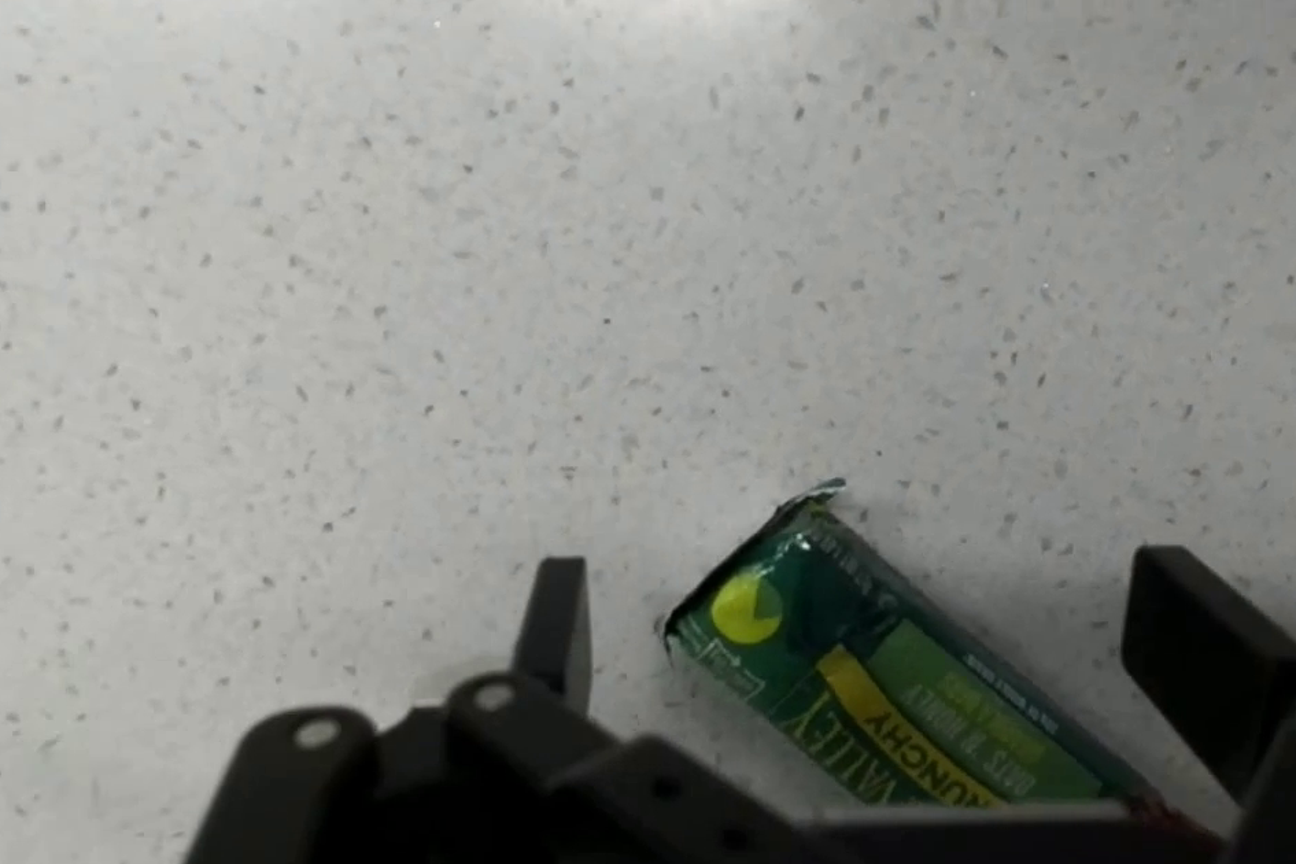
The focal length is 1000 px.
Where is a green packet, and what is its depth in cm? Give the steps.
Location: (808, 624)
Edges: (841, 784), (980, 643)
Apparent size = √((980 - 841)² + (784 - 643)²) = 198 px
Physical size ≈ 3.9 cm
Depth = focal length · physical size / apparent size = 1000 · 3.9 / 198 = 19.7 cm
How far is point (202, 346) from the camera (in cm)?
22.3
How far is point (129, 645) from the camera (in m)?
0.237
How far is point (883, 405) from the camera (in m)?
0.211
